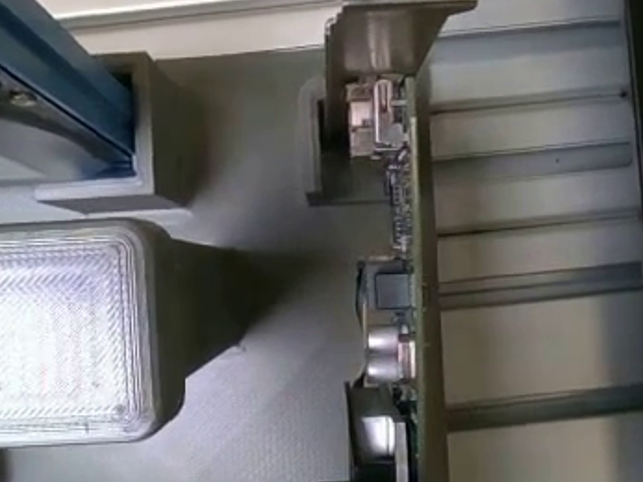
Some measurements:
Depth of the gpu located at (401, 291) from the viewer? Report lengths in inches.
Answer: approximately 6 inches
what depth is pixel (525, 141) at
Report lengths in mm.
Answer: approximately 237 millimetres
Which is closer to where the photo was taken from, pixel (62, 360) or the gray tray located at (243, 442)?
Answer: pixel (62, 360)
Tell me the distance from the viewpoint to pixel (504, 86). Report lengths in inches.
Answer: approximately 9 inches
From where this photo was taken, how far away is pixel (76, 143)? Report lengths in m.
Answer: approximately 0.18 metres
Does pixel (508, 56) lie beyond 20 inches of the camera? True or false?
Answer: false
